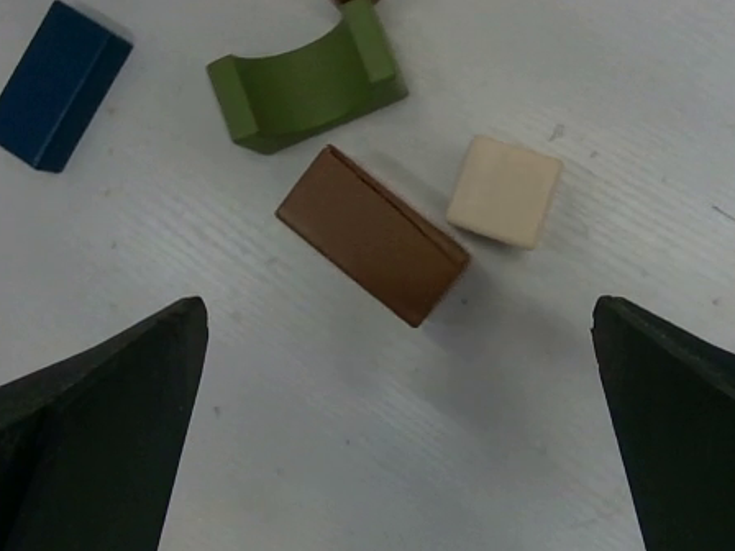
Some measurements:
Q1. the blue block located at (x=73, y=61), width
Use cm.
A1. 3.2 cm

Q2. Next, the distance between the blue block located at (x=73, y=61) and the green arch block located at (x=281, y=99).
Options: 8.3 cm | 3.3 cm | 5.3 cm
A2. 8.3 cm

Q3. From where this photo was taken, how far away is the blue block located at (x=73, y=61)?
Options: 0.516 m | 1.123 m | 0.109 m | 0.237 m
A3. 0.237 m

